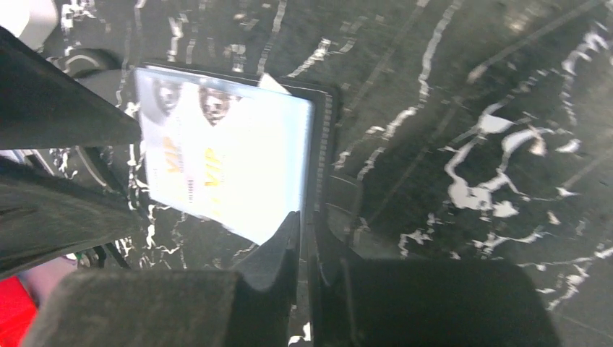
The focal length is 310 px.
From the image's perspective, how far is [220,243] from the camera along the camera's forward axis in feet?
0.774

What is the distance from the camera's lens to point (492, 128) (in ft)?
0.379

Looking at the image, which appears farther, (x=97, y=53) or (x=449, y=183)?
(x=97, y=53)

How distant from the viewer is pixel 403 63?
12.6cm

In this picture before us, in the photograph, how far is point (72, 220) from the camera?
4.45 inches

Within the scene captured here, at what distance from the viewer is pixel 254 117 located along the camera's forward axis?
0.168m

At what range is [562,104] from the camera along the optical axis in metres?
0.102

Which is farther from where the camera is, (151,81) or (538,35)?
(151,81)

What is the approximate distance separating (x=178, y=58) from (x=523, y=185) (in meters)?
0.201

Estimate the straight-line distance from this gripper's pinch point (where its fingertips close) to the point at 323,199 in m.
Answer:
0.023

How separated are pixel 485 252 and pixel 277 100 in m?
0.117

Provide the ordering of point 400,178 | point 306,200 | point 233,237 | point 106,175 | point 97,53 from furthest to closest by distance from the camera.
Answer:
point 106,175 → point 97,53 → point 233,237 → point 306,200 → point 400,178

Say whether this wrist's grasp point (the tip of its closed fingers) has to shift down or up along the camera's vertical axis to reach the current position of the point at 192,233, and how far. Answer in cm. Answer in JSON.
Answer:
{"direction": "down", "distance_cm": 2.8}

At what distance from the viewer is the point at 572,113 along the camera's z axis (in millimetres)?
101

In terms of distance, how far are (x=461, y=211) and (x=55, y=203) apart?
15.3 centimetres

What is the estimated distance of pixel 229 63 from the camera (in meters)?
0.179

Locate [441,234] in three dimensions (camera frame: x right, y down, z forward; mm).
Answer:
(59, 26, 138)

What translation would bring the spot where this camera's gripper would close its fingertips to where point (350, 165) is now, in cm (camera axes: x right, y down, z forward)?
(2.3, -2.5, 0.5)

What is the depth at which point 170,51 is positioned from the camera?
8.05 inches

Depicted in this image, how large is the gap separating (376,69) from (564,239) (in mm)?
96

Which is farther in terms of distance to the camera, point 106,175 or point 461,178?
point 106,175

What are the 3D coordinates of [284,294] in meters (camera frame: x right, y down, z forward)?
(-0.005, 0.024, 0.063)

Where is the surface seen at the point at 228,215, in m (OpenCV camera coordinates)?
(-0.051, 0.025, 0.202)

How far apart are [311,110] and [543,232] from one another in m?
0.109

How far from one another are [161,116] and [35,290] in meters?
0.764

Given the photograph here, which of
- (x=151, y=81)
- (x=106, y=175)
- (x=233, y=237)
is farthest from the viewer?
(x=106, y=175)

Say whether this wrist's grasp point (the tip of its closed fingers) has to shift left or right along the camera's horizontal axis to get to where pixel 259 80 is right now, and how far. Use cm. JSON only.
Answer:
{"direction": "left", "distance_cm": 2.4}
